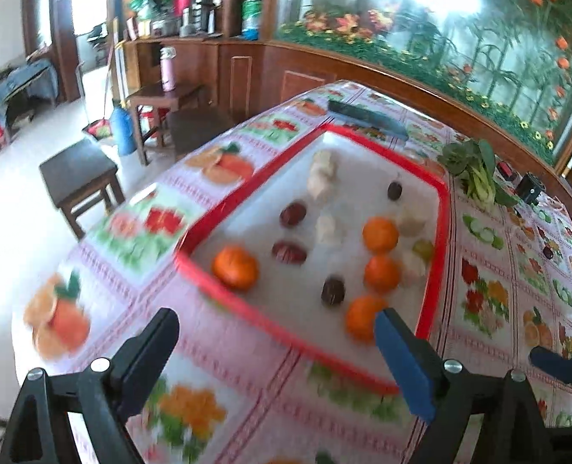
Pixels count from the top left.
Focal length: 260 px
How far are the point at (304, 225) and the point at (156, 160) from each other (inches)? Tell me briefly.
The estimated distance from the point at (156, 160) to the point at (304, 225) is 60.5 inches.
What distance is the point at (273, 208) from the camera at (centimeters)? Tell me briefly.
Relative to the camera, the point at (273, 208) sits at a depth of 26.5 centimeters.
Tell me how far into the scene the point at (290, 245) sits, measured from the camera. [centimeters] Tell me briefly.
The estimated depth of the point at (290, 245) from the camera is 21.6 centimeters.
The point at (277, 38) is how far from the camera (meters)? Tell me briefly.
Seen from the camera, the point at (277, 38) lies at a depth of 1.124 meters.
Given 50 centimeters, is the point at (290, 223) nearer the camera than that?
Yes.
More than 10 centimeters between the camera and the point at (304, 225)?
Yes.
